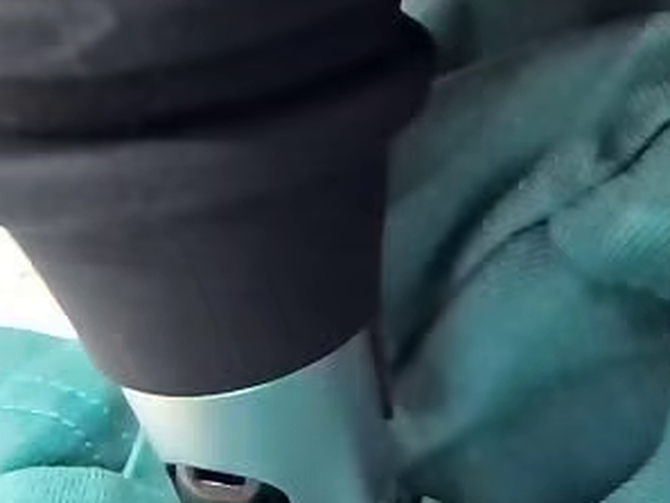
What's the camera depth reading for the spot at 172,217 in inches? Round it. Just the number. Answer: 2
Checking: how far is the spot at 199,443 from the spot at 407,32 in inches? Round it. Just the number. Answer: 2
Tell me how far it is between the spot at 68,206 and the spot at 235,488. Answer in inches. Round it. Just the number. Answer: 1
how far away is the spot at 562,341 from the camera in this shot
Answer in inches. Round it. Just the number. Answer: 3
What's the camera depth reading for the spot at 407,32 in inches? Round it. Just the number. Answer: 3
